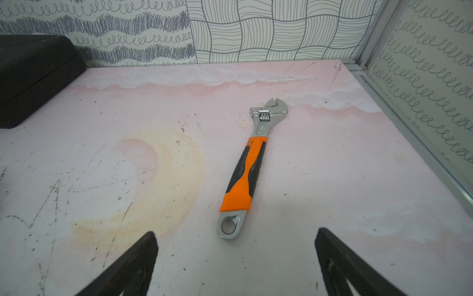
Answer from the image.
> How far is the whole orange-handled wrench at (245, 174) from the end of the gripper fingers, in centimetres? Digits only.
9
